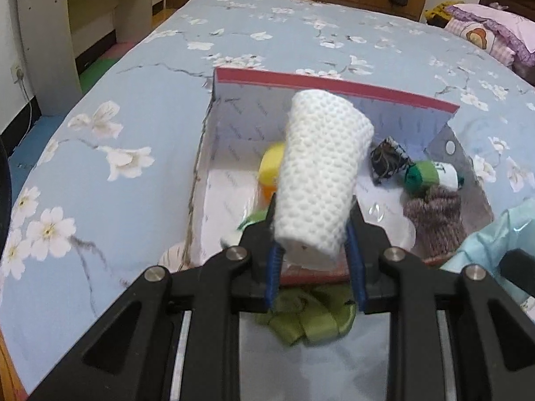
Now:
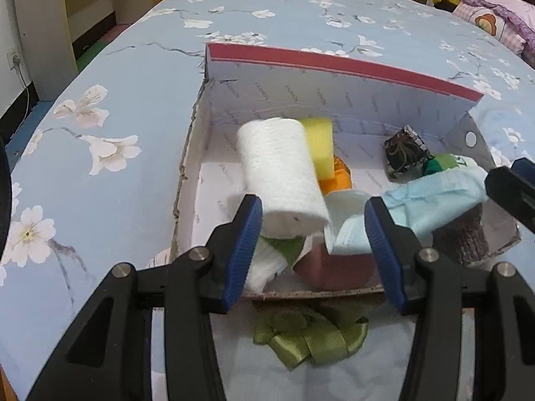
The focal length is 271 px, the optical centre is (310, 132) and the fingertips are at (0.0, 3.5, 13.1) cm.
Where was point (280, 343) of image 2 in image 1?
[279, 323]
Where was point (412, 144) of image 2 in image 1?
[393, 153]
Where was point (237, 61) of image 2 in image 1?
[240, 82]
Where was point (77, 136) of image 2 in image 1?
[94, 147]
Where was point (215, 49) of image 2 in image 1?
[221, 72]
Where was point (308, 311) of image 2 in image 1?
[303, 294]
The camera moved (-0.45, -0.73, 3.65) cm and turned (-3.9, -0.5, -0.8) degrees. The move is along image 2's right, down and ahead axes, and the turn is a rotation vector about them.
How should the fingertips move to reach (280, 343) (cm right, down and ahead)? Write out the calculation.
Match in image 1: (279, 323)
Lens distortion: too large to triangulate
Depth ≈ 13.5 cm
Right of the camera ≈ -1.9 cm
Down from the camera ≈ 13.6 cm
Offset = (right, down, depth) - fingertips = (-1.9, 13.6, 13.5) - (0.0, 3.5, 13.1) = (-1.9, 10.1, 0.4) cm
Between the fingers? no
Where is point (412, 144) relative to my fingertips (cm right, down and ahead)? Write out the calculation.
Match in image 1: (393, 153)
Lens distortion: too large to triangulate
Depth ≈ 24.1 cm
Right of the camera ≈ 9.5 cm
Down from the camera ≈ 1.1 cm
Offset = (right, down, depth) - fingertips = (9.5, 1.1, 24.1) - (0.0, 3.5, 13.1) = (9.5, -2.4, 11.0) cm
Between the fingers? no
